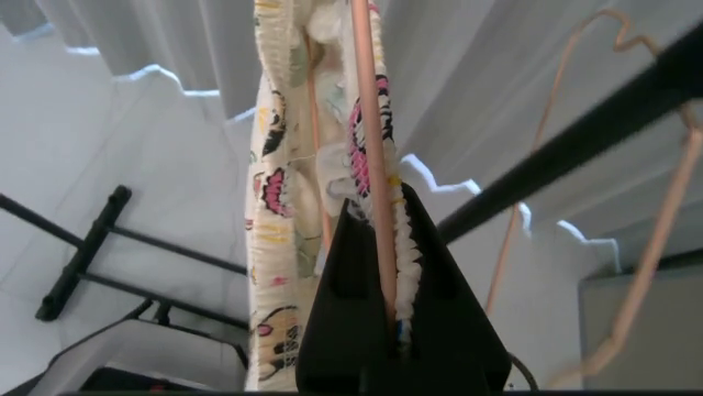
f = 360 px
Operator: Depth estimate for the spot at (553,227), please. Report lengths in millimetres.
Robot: Approximately 1353 millimetres.
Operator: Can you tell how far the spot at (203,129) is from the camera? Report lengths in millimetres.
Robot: Somewhere near 1231 millimetres.
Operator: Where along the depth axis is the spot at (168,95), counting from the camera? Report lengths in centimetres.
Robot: Approximately 125.1 centimetres.
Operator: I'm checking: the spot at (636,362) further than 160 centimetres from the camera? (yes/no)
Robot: no
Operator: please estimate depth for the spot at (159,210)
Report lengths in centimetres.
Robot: Maybe 110.6 centimetres.
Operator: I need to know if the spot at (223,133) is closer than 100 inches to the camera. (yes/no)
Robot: yes
